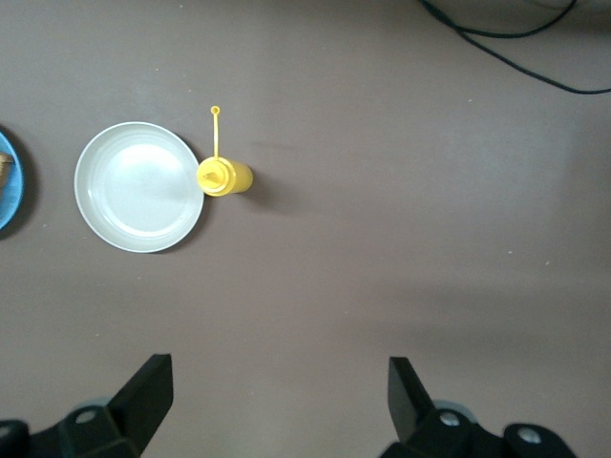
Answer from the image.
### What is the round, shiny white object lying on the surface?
It is a white plate.

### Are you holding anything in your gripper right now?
No, my gripper is open and there is nothing between its black fingers.

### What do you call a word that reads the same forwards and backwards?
A palindrome

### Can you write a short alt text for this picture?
A robot gripper's view of a plain grey-brown surface with tableware on the left and a dark cable at the top right.

### Give me the range from the camera to the mustard bottle at 223,176. Measure in centimeters.
43.6

